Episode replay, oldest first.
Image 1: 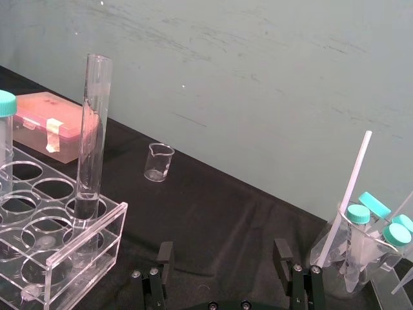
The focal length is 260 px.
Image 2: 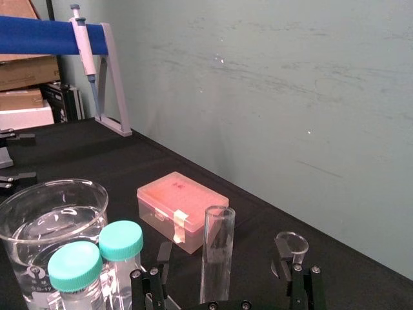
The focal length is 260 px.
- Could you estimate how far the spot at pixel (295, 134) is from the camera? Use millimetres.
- 693 mm
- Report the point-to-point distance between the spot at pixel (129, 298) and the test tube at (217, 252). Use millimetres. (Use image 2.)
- 114 mm
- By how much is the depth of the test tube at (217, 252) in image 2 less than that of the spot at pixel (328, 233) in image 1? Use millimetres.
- 161 mm
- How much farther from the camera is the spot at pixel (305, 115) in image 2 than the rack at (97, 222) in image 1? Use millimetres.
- 459 mm
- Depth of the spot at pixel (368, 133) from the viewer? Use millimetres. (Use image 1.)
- 320 mm
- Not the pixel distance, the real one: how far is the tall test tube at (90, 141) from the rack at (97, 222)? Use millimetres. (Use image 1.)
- 64 mm
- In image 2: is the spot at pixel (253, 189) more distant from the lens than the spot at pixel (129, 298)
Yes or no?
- yes
